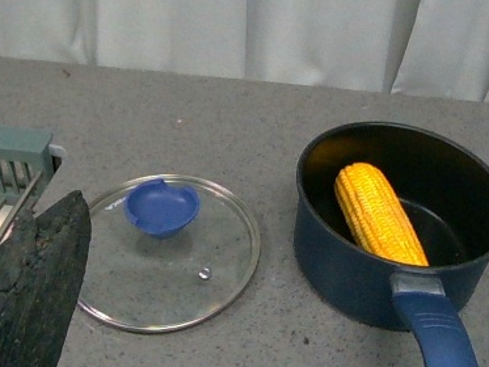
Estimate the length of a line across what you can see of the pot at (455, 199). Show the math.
Actual span ≈ 14.0 cm
Edge pixels: (298, 260), (479, 278)
Span in pixels = √((479 − 298)² + (278 − 260)²) = 182 px
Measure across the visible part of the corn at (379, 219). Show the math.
Actual span ≈ 4.7 cm
Edge pixels: (351, 233), (402, 208)
Span in pixels = √((402 − 351)² + (233 − 208)²) = 57 px
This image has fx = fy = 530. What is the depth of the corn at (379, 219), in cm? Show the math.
Depth = focal length × actual span / span in pixels = 530 × 4.7 / 57 = 43.7 cm
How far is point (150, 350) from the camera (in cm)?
38.0
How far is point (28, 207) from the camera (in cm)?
55.2
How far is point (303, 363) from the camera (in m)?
0.378
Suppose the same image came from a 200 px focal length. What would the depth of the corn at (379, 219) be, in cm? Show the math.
Depth = focal length × actual span / span in pixels = 200 × 4.7 / 57 = 16.5 cm
